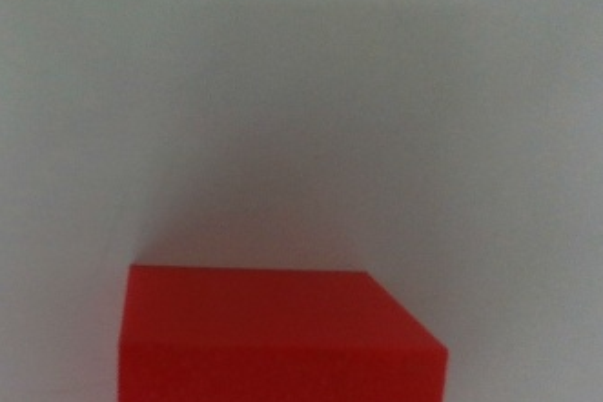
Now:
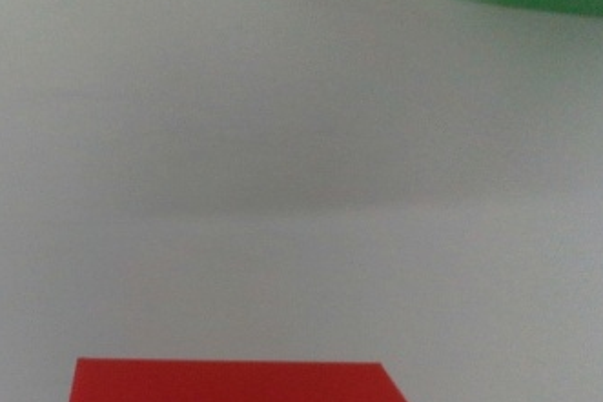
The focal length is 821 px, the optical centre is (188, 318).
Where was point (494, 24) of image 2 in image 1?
out of view
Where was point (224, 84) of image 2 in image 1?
out of view
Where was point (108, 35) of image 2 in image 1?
out of view
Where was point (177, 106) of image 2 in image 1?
out of view
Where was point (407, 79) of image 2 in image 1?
out of view
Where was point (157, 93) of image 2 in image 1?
out of view
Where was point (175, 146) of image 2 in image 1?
out of view
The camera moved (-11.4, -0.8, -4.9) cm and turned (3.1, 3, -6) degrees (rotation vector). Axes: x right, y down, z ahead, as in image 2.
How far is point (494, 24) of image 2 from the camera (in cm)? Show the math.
Same point in image 1: out of view, so can't triangulate
Depth by eye ≈ 19.2 cm
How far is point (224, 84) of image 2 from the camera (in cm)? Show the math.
Same point in image 1: out of view, so can't triangulate
Depth by eye ≈ 19.1 cm
